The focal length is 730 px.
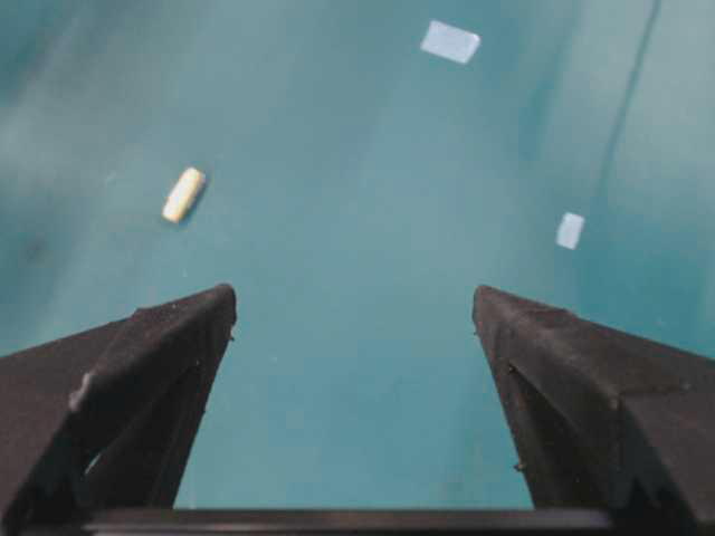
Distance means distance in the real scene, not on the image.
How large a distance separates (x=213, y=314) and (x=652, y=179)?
12.27 inches

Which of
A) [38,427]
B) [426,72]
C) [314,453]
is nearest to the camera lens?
[38,427]

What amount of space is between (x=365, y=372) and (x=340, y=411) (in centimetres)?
2.1

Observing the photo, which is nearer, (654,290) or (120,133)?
(120,133)

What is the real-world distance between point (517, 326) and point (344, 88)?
0.256m

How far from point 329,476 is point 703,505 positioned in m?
0.265

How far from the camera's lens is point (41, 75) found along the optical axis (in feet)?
1.072

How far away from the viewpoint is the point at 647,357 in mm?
97

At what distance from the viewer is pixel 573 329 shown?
11.2 centimetres

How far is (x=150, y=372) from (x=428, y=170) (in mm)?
270

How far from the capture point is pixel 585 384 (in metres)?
0.093

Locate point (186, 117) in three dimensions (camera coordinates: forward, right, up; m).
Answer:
(0.337, -0.078, 0.074)

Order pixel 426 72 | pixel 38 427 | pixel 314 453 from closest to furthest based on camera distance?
1. pixel 38 427
2. pixel 314 453
3. pixel 426 72

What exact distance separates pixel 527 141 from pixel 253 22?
149 mm

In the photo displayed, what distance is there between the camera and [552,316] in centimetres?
12.1

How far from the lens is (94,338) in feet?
0.336

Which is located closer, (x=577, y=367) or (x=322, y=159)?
(x=577, y=367)

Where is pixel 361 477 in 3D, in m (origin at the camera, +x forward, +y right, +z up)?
(0.324, 0.004, -0.089)

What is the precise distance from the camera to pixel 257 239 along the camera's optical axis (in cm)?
33.3

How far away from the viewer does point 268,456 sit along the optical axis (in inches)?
12.47

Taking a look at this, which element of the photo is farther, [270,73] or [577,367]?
[270,73]

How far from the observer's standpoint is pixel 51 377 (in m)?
0.088

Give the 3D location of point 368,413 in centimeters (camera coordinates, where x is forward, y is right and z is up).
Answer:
(32.9, 0.7, -6.2)
